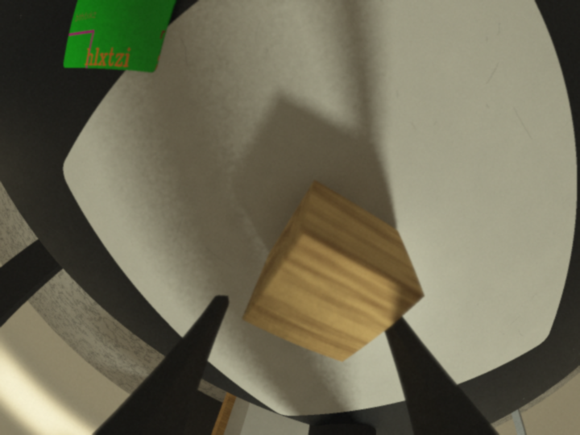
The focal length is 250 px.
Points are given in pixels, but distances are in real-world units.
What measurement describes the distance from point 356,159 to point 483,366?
0.214m

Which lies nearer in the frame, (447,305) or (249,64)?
(249,64)

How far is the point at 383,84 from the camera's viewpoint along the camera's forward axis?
0.077 meters

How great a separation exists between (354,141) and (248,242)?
2.59 inches

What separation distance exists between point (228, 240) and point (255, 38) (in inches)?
3.58

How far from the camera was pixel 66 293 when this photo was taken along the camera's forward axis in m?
1.481

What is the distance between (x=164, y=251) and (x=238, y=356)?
0.099 metres

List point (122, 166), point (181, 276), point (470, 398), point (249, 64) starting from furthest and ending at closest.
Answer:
1. point (470, 398)
2. point (181, 276)
3. point (122, 166)
4. point (249, 64)

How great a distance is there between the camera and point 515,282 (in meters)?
0.101

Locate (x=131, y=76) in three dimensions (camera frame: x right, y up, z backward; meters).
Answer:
(-0.076, 0.067, -0.088)

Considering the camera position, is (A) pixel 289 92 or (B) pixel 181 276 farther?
(B) pixel 181 276

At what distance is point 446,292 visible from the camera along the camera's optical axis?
0.111 meters

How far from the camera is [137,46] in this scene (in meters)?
0.080

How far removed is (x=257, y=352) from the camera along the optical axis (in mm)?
158

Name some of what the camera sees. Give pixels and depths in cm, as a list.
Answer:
- cube (333, 278): 6.5 cm
- card (118, 34): 7.7 cm

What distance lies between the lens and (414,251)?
104mm

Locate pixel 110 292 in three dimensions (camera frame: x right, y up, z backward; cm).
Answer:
(-15.5, -6.5, -16.8)

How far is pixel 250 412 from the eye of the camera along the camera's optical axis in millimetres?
923
